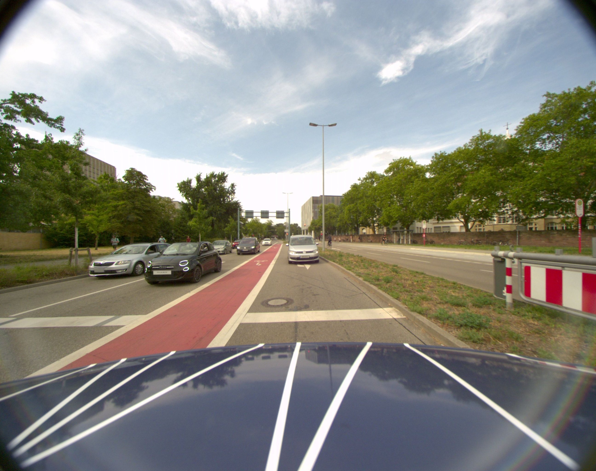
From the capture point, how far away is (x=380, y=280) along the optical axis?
6.88 metres

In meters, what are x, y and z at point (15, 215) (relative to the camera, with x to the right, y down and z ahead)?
(-15.38, -1.22, 11.36)

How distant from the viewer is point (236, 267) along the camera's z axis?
12166 mm

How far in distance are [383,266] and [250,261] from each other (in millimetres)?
9193

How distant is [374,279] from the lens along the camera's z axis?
23.2 feet

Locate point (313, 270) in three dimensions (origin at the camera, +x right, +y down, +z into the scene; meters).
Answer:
(0.66, 1.53, 9.90)

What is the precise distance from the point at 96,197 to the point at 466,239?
4503 cm

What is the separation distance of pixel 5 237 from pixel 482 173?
184ft

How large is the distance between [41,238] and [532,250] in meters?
51.9

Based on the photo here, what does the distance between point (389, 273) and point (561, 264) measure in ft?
37.6

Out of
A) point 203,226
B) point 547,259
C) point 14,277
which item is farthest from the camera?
point 203,226

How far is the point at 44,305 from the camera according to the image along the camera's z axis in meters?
5.68

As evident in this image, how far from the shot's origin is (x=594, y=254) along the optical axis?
503 inches

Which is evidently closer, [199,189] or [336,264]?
[336,264]

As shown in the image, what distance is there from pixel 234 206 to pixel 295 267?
150 ft

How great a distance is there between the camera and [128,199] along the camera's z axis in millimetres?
30356

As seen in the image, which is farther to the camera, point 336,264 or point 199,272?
point 336,264

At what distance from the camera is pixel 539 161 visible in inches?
1027

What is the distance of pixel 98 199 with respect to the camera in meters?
10.9

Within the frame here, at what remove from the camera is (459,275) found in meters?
7.64

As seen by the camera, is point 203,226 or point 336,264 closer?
point 336,264

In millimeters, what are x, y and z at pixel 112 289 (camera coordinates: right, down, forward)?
(-6534, 1820, 7325)

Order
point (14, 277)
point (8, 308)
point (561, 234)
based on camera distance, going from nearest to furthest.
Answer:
1. point (8, 308)
2. point (14, 277)
3. point (561, 234)
